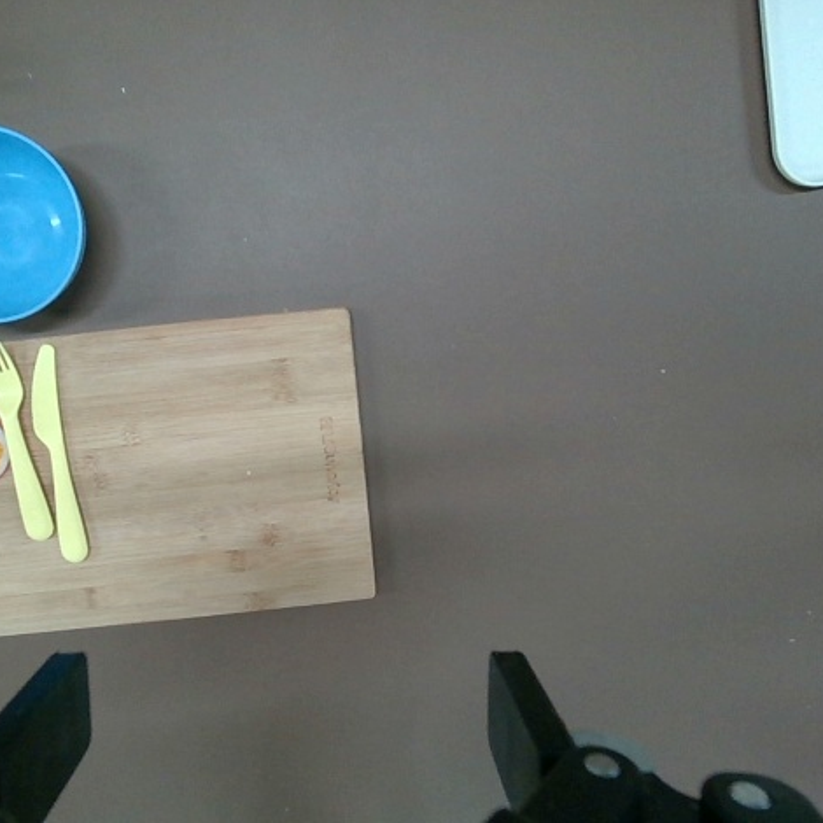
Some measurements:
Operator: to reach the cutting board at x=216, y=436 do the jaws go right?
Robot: nope
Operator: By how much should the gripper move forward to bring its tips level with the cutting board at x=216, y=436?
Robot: 14.7 in
